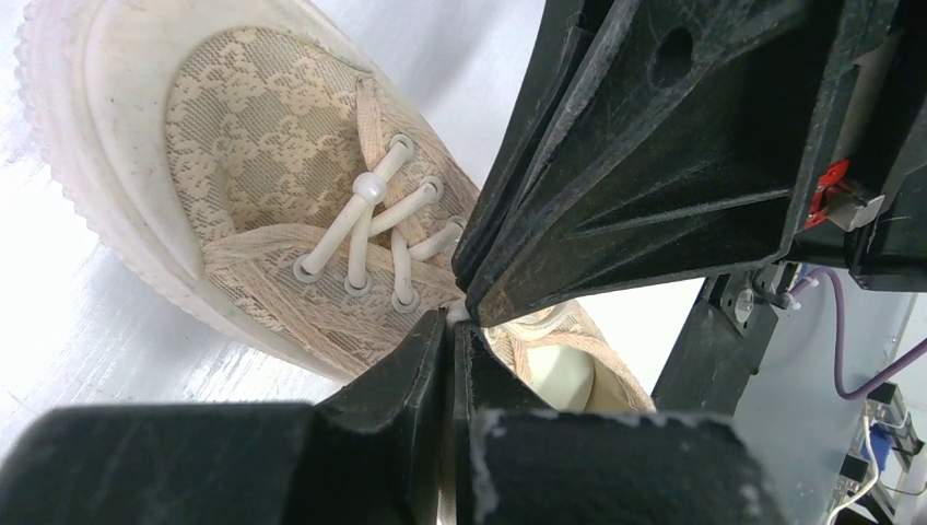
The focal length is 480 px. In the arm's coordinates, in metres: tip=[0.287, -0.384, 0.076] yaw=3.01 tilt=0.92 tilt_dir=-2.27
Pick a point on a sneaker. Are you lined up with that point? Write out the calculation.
Sneaker: at (256, 170)
Going straight down, the gripper lands at: (371, 286)
Gap right in the picture ≈ -0.049 m
Gap up in the picture ≈ 0.046 m
Picture right, in the arm's axes = (cos(yaw), sin(yaw)) = (cos(3.01), sin(3.01)) = (-0.991, 0.131)
Picture up, in the arm's axes = (-sin(yaw), cos(yaw)) = (-0.131, -0.991)
Move = gap right × picture right + gap up × picture up = -0.049 × (-0.991, 0.131) + 0.046 × (-0.131, -0.991) = (0.043, -0.052) m
Target = tip + move = (0.287, -0.384) + (0.043, -0.052) = (0.330, -0.436) m
Length of the move = √(0.043² + (-0.052)²) = 0.067 m
Lined up (within 0.02 m)? 0.067 ≥ 0.02, so no
